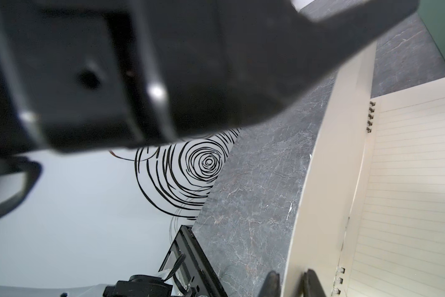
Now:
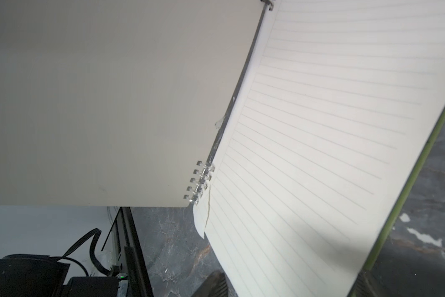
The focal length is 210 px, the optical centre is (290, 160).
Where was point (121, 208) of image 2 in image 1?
[180, 230]
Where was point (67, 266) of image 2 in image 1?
[171, 287]
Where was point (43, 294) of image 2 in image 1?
out of view
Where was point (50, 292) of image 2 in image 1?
out of view
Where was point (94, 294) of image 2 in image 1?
out of view
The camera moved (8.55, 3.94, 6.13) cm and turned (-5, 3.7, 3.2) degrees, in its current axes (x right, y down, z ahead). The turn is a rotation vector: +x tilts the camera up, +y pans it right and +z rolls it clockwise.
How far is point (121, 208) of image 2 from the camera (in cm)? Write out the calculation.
Same point in image 1: (180, 230)
Lens distortion: small, but non-square pixels can throw off triangulation
Estimated depth ≈ 52.5 cm
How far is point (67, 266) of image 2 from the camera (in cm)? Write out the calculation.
Same point in image 1: (171, 287)
Lens distortion: small, but non-square pixels can throw off triangulation
Estimated depth ≈ 26.7 cm
